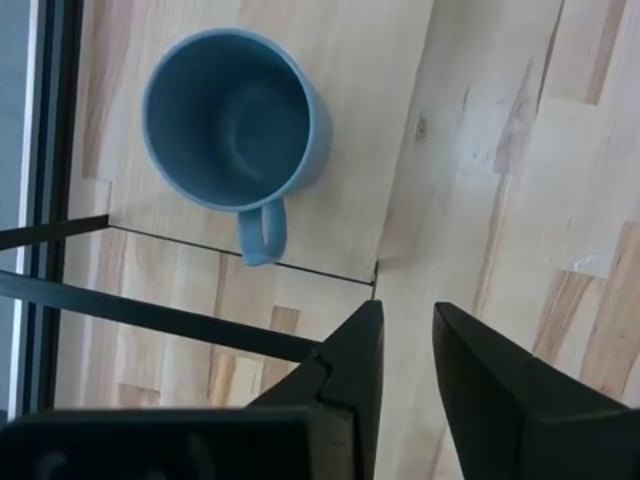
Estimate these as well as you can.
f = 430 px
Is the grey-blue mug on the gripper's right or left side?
left

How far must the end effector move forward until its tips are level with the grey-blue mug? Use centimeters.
20.9cm

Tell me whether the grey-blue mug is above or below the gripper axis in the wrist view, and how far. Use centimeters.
3.8cm up

